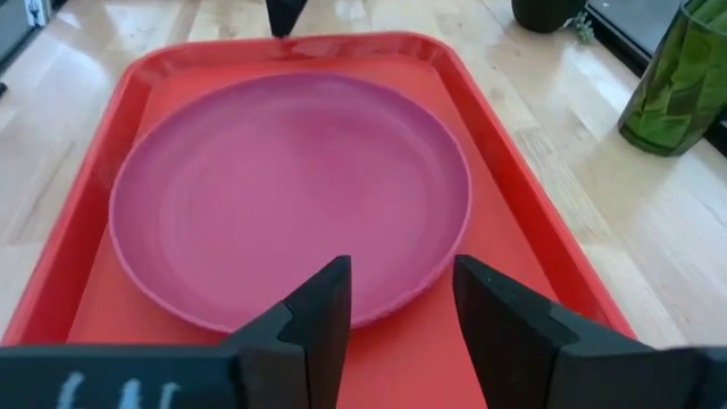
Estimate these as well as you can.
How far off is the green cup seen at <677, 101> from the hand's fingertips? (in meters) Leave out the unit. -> 0.345
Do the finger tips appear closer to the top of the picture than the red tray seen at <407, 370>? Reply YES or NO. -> YES
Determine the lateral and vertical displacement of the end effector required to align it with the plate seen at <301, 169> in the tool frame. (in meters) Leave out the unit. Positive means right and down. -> [-0.064, 0.024]
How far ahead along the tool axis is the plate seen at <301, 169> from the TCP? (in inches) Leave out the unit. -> 8.1
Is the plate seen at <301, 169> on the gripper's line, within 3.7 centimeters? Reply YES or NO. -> NO
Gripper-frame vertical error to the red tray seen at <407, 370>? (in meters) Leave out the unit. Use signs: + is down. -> 0.111
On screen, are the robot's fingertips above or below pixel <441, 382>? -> above
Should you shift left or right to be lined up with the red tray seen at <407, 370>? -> right
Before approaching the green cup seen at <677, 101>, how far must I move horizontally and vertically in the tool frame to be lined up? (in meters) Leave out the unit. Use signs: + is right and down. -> [0.256, -0.030]
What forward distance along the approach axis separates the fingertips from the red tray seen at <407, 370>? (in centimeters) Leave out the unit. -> 7.3
